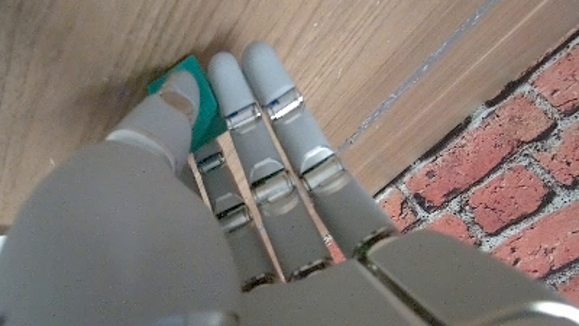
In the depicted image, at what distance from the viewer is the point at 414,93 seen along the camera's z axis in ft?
1.15

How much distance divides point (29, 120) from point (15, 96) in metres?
0.01

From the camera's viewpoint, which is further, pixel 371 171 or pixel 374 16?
pixel 371 171

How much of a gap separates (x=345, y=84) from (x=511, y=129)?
0.37 m

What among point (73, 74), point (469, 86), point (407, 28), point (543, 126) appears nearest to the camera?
point (73, 74)

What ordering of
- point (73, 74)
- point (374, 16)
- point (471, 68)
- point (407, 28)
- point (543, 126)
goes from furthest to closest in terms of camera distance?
point (543, 126)
point (471, 68)
point (407, 28)
point (374, 16)
point (73, 74)

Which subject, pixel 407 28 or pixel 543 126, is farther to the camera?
pixel 543 126

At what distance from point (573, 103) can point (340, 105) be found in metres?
0.38

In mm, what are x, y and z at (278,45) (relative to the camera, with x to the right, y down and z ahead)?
(-8, -57, 184)

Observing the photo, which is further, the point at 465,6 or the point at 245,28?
the point at 465,6

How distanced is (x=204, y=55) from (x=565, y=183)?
1.687 ft

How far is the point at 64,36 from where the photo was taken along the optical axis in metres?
0.11

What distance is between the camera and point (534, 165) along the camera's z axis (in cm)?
51.1

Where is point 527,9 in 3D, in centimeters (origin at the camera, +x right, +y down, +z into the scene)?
(20.6, -12.3, 36.5)

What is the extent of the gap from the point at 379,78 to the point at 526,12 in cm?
17.5

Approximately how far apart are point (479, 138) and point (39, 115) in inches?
22.11

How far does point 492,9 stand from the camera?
1.042 feet

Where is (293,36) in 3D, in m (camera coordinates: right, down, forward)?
(-0.001, -0.061, 0.187)

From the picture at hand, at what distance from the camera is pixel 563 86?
51.5cm

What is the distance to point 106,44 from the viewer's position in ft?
0.40

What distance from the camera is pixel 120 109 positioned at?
14.4 cm

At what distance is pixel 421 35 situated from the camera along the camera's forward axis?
0.28 meters

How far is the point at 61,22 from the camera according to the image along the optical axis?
0.343ft
